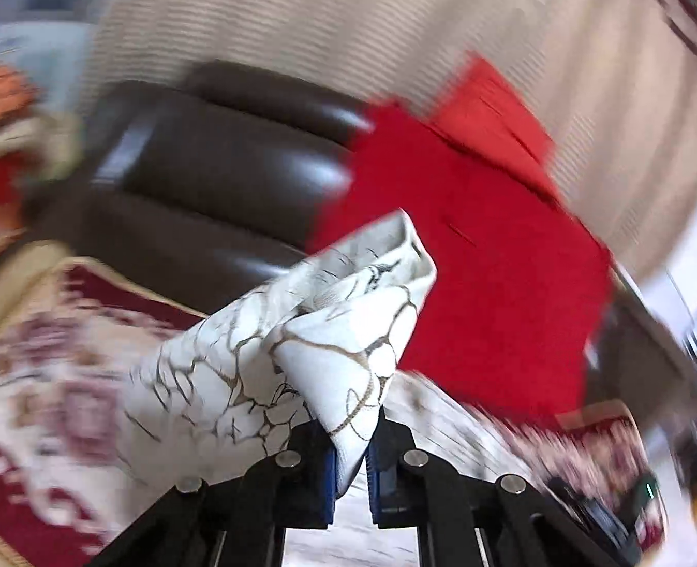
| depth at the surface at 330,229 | 0.566 m. |
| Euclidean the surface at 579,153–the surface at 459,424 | 0.942 m. |
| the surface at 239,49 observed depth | 0.598 m. |
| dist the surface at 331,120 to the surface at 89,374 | 0.598 m. |
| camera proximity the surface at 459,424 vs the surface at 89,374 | The surface at 89,374. |
